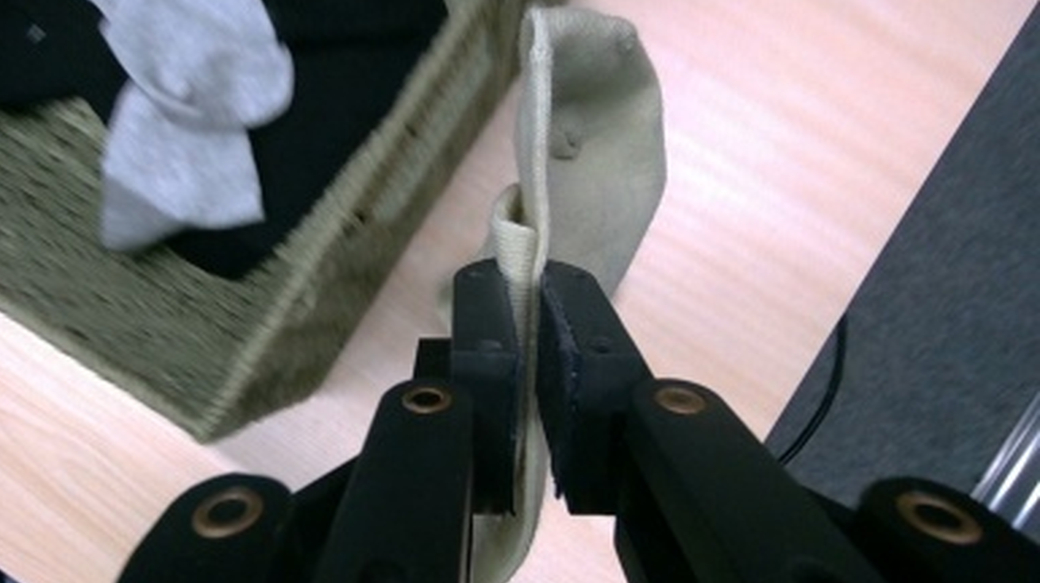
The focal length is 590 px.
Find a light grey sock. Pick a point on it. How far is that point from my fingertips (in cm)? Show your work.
Where the fingertips would meet: pixel (512, 306), depth ~ 11.2 cm
Light grey sock: pixel (187, 28), depth ~ 28.1 cm
Ahead = object depth - fingertip depth = 28.1 - 11.2 = 16.9 cm
Right of the fingertips ~ -14.3 cm
Down from the fingertips ~ -12.4 cm
Distance = sqrt(ahead**2 + right**2 + down**2) = sqrt(16.9**2 + (-14.3)**2 + (-12.4)**2) = 25.4 cm
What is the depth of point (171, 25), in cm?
28.0
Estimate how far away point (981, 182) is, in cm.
92.9
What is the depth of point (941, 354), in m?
0.93
